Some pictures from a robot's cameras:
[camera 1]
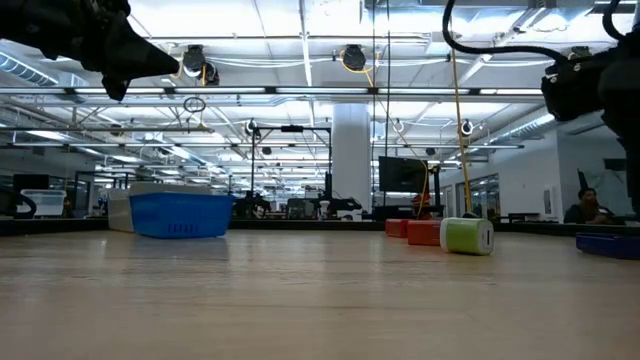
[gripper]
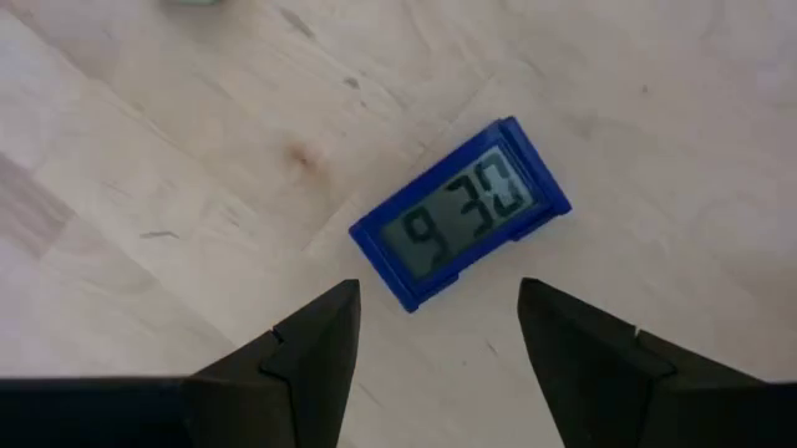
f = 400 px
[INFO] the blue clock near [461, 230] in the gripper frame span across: 0.036 m.
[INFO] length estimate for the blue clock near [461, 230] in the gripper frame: 0.067 m.
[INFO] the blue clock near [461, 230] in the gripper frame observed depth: 0.141 m.
